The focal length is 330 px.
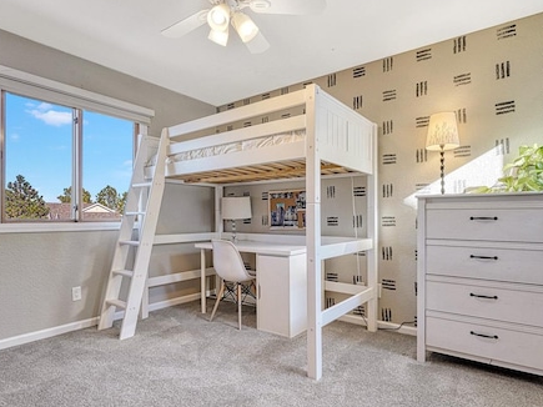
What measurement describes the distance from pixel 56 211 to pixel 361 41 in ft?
9.37

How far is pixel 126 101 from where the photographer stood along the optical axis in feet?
10.7

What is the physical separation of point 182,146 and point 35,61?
50.6 inches

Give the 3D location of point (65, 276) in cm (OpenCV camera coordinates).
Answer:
(-172, 61, 283)

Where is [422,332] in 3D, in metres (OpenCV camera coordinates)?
(1.01, 0.86, 2.17)

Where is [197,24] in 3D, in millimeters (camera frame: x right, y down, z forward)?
(-428, -1050, 2008)

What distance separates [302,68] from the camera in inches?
124

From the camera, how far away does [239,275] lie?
2.85 m

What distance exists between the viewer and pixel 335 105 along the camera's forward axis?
229cm

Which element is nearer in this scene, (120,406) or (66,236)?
(120,406)

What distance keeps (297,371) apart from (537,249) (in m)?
1.56

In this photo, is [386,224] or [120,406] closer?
[120,406]

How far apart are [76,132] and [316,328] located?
101 inches

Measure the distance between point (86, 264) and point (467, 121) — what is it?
3344mm

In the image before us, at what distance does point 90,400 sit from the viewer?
177 cm

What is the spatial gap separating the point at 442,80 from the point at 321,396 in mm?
2439

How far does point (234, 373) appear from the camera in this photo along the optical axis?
204cm

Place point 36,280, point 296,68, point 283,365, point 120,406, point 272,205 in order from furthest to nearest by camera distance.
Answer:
point 272,205 > point 296,68 > point 36,280 > point 283,365 > point 120,406

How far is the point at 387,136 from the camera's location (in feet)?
9.51

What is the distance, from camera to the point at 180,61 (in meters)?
3.04

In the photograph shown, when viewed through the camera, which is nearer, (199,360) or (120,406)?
(120,406)

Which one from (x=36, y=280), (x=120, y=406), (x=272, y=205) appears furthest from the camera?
(x=272, y=205)

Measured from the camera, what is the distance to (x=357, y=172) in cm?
301
